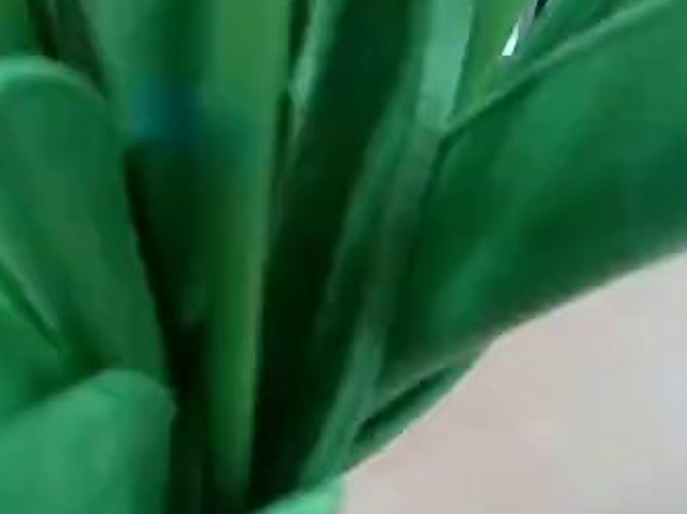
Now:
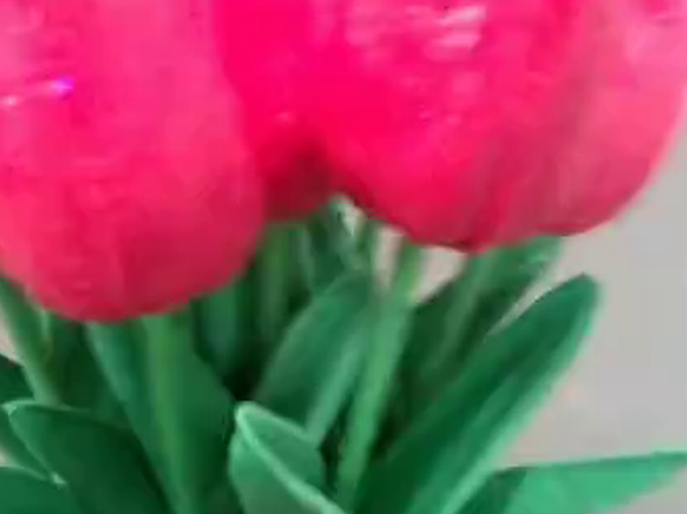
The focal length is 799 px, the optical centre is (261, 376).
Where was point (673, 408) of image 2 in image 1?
[620, 444]
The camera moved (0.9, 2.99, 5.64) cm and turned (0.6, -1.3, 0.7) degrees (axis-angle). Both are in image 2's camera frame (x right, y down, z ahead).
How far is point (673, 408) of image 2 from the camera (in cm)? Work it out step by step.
Match in image 1: (620, 444)
Lens distortion: small
With the camera's turn undone = (620, 444) rotated by (-0.6, 1.3, -0.7) degrees = (643, 449)
Shift in y = 449 - 408 = 41 px
Pixels from centre = 449 - 376 = 73 px
Depth = (focal length × move down - pixels from centre × move ahead) / shift = (799 × 2.99 - 73 × 5.64) / 41 = (2389.01 - 411.72) / 41 = 1977.29 / 41 = 48.2 cm
